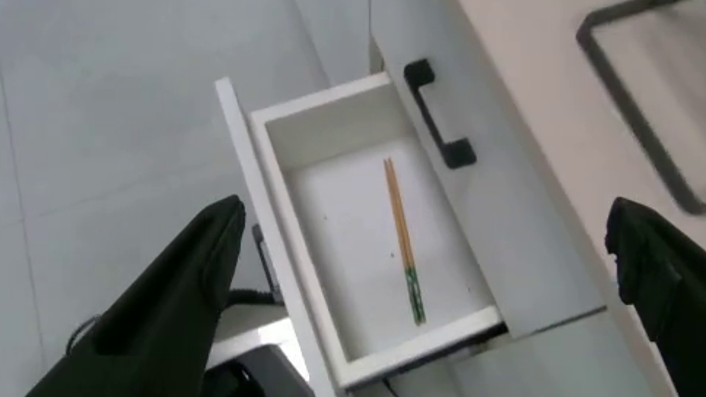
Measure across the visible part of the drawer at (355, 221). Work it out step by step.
Real span ≈ 32.9 cm
Opposite edges: (308, 96), (410, 363)
Apparent span = √((410 - 308)² + (363 - 96)²) = 286 px
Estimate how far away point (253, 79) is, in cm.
113.0
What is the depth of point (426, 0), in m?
0.355
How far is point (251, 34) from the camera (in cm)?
116.6
